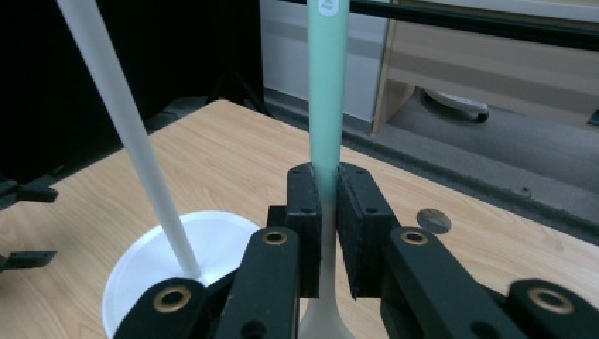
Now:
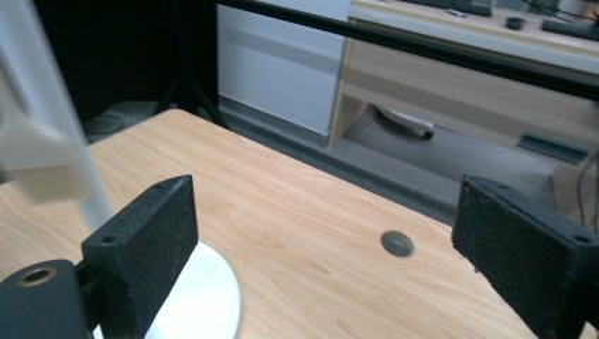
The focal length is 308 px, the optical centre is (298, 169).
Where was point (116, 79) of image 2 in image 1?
[170, 77]
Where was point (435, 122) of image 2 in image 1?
[488, 102]
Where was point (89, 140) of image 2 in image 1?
[149, 132]
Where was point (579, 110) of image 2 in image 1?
out of view
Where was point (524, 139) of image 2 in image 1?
[594, 115]
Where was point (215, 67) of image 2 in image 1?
[259, 59]
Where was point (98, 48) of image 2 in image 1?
[154, 50]
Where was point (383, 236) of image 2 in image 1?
[420, 214]
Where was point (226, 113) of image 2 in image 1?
[272, 105]
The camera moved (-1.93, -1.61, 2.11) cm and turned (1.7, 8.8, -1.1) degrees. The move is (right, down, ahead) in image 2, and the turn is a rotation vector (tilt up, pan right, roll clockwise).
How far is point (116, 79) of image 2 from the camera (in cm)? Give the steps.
In image 1: (170, 77)
Lens distortion: small
Corrected for the turn = (170, 77) rotated by (-1.7, -8.8, 1.1) degrees = (114, 77)
Parallax in x = 114 - 116 = -2 px, too small to triangulate
Estimated depth: about 156.0 cm
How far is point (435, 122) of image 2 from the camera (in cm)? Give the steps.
In image 1: (488, 102)
Lens distortion: small
Corrected for the turn = (488, 102) rotated by (-1.7, -8.8, 1.1) degrees = (428, 119)
Parallax in x = 428 - 435 = -7 px, too small to triangulate
Estimated depth: about 136.7 cm
